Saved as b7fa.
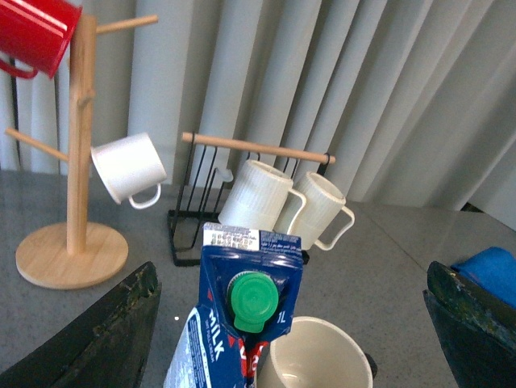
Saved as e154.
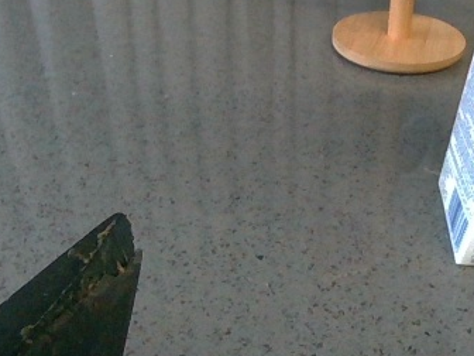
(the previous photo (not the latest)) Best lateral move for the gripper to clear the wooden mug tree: right.
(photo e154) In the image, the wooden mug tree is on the right.
